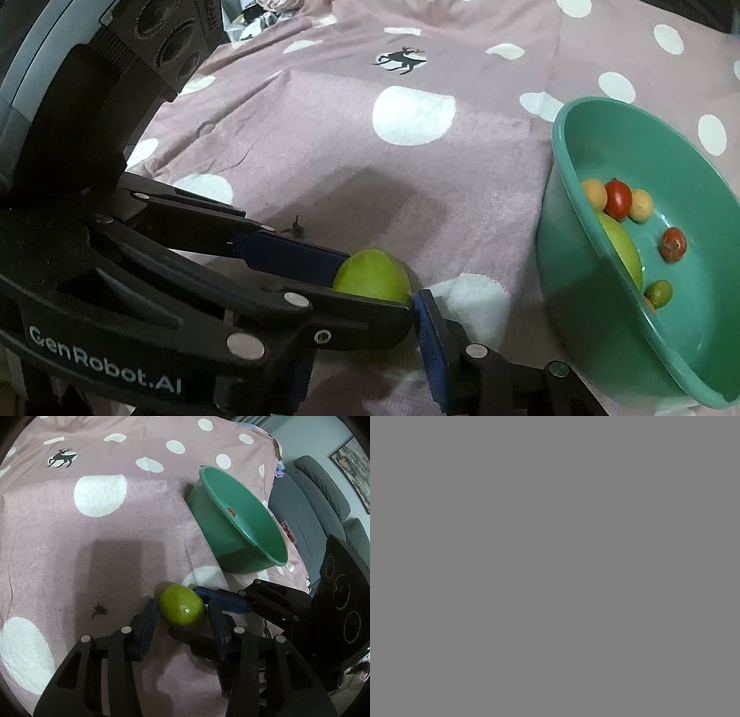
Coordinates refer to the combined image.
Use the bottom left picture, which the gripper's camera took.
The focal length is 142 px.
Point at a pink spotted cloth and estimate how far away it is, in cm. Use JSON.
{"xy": [69, 546], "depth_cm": 10.3}
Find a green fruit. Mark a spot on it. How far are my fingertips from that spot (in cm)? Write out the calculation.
Where the fingertips would meet: pixel (185, 604), depth ≈ 13.1 cm
Green fruit: pixel (182, 605), depth ≈ 10.8 cm
Forward = object depth − fingertip depth = 10.8 − 13.1 = -2.3 cm
Right of the fingertips ≈ -0.2 cm
Down from the fingertips ≈ -0.6 cm
Total distance = √(forward² + right² + down²) = √((-2.3)² + (-0.2)² + (-0.6)²) = 2.4 cm
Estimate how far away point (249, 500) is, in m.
0.270
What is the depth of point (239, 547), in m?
0.153
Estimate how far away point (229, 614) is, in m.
0.131
